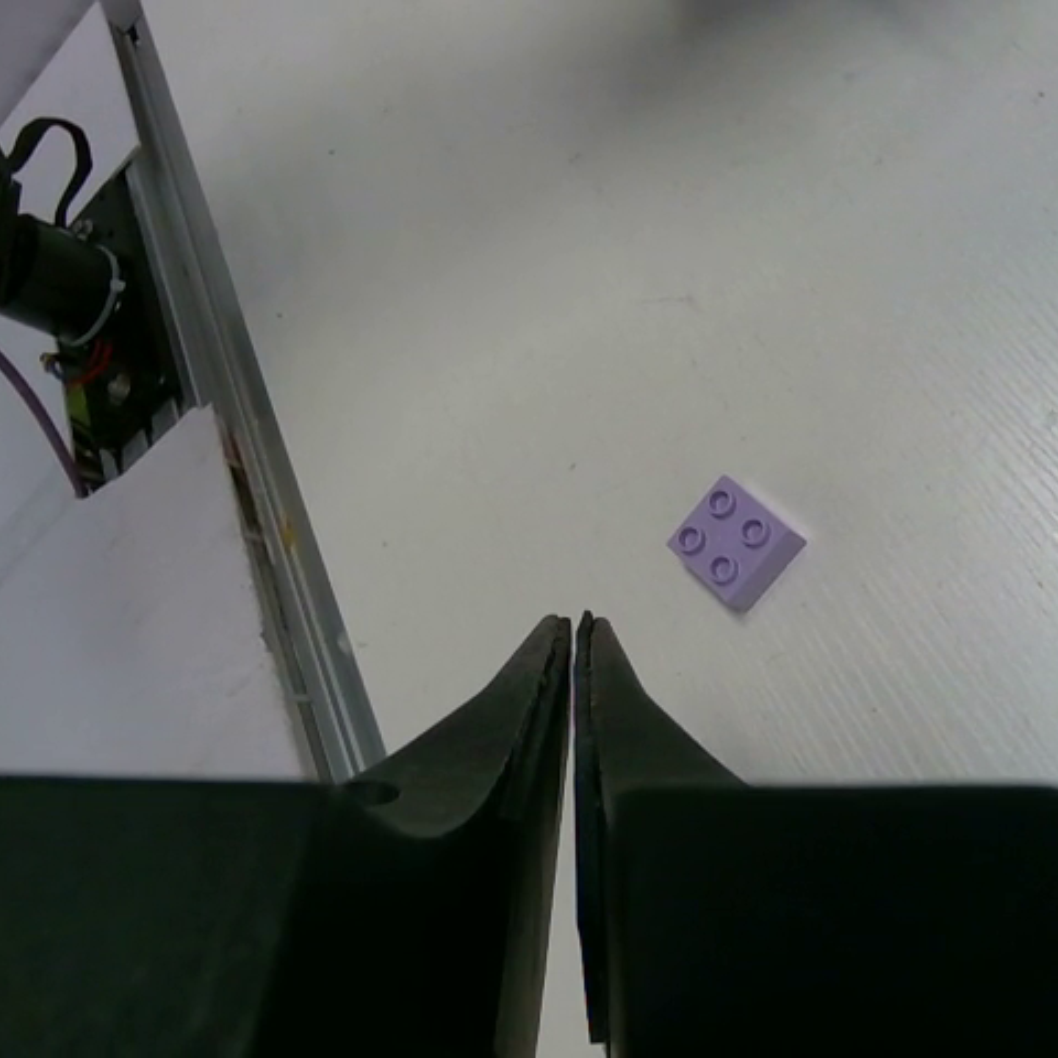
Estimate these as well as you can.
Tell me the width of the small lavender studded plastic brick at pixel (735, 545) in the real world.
approximately 1.4 in
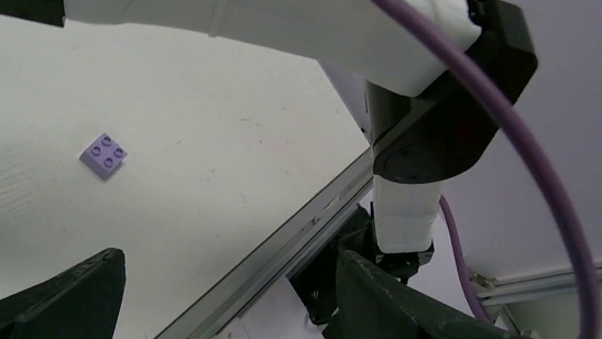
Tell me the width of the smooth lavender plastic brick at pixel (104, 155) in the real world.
approximately 1.3 in
